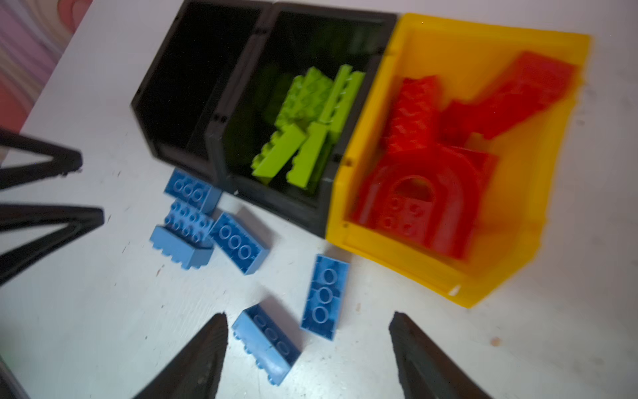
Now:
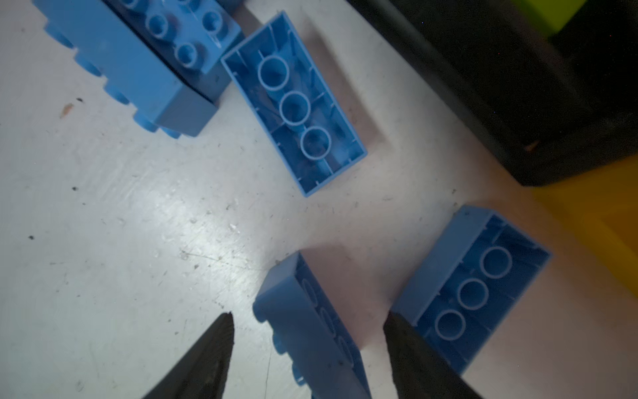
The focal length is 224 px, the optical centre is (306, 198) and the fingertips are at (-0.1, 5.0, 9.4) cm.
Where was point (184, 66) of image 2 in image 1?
[196, 241]
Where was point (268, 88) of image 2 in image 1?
[224, 238]
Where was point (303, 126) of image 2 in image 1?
[239, 247]
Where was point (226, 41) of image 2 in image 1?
[208, 227]
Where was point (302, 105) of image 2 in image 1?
[238, 239]
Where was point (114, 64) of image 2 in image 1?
[173, 250]
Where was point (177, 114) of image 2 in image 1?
[195, 259]
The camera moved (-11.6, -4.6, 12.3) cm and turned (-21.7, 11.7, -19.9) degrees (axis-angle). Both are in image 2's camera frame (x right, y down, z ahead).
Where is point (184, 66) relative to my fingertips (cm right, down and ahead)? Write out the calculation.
Same point in image 1: (196, 241)
Lens distortion: small
With the camera's turn undone = (196, 241) rotated by (21.7, -11.7, 19.9) degrees = (133, 100)
Disparity in x = 133 - 184 = -51 px
Pixels from centre = 133 - 306 = -173 px
Depth = (focal length * move right - pixels from centre * move ahead) / disparity = (224 * (-11.6) - (-173) * 12.3) / (-51) = (-2598.4 - (-2127.9)) / (-51) = -470.5 / (-51) = 9.2 cm
Right of the camera ≈ -5.0 cm
Down from the camera ≈ -5.1 cm
From the fingertips = (right, down, depth) - fingertips = (-5.0, -5.1, 9.2) - (-0.1, 5.0, 9.4) = (-4.9, -10.1, -0.2) cm
Between the fingers? no
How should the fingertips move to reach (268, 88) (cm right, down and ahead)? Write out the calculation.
Same point in image 1: (224, 238)
Lens distortion: small
With the camera's turn undone = (224, 238) rotated by (21.7, -11.7, 19.9) degrees = (169, 109)
Disparity in x = 169 - 268 = -99 px
Pixels from centre = 169 - 306 = -137 px
Depth = (focal length * move right - pixels from centre * move ahead) / disparity = (224 * (-11.6) - (-137) * 12.3) / (-99) = (-2598.4 - (-1685.1)) / (-99) = -913.3 / (-99) = 9.2 cm
Right of the camera ≈ -1.6 cm
Down from the camera ≈ -4.2 cm
From the fingertips = (right, down, depth) - fingertips = (-1.6, -4.2, 9.2) - (-0.1, 5.0, 9.4) = (-1.5, -9.2, -0.2) cm
Between the fingers? no
